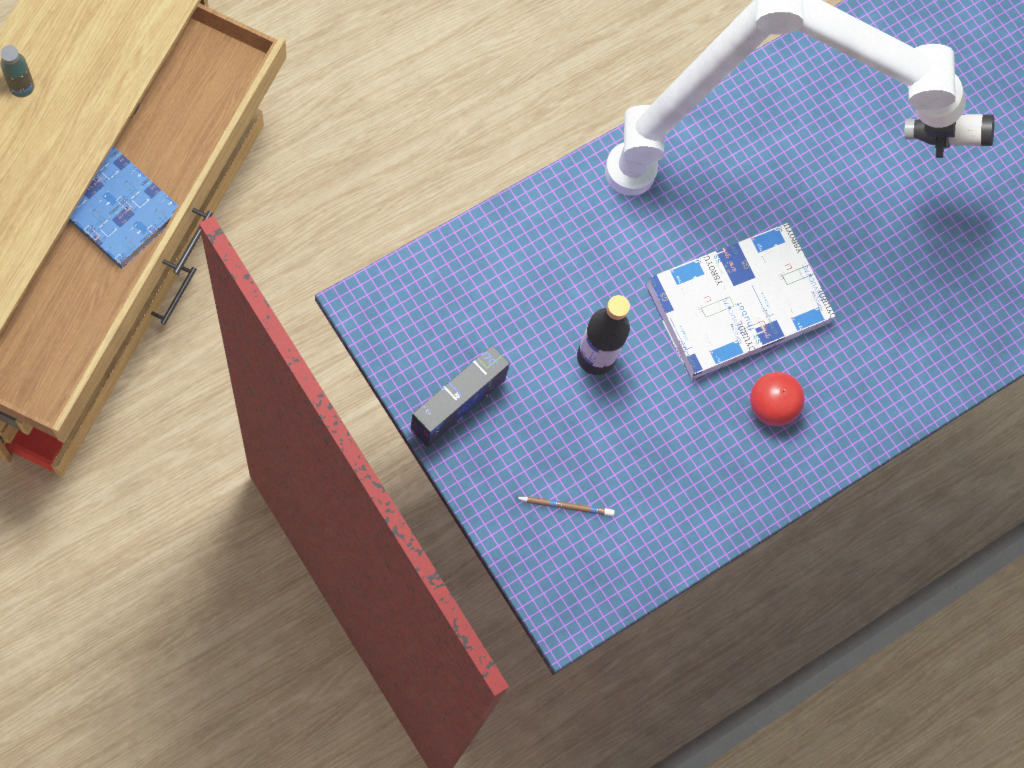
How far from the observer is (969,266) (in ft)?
9.251

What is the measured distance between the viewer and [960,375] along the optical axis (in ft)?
9.071

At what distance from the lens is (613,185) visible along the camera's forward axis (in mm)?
2789

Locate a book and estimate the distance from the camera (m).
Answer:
(739, 301), 2.731 m

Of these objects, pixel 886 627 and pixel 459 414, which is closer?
pixel 886 627

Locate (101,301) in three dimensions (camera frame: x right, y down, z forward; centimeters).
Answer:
(-72.4, -14.6, 316.7)

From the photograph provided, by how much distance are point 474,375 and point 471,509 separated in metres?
0.199

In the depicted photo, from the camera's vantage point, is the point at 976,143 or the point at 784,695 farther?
the point at 976,143

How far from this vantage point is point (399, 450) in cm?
352.4

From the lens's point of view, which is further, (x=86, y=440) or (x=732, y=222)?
(x=86, y=440)

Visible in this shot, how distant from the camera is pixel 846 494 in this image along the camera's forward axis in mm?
3581

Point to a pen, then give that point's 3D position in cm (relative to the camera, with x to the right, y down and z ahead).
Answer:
(567,505), at (8.2, 17.9, 263.8)

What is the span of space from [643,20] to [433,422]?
157.3 centimetres

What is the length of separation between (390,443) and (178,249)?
562 millimetres

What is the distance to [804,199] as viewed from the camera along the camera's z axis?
111.32 inches

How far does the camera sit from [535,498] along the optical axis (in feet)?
8.653

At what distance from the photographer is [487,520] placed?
2.630 m

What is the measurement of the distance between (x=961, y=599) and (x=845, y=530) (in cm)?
26.3

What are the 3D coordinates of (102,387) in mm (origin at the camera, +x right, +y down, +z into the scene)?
(-780, 7, 3416)
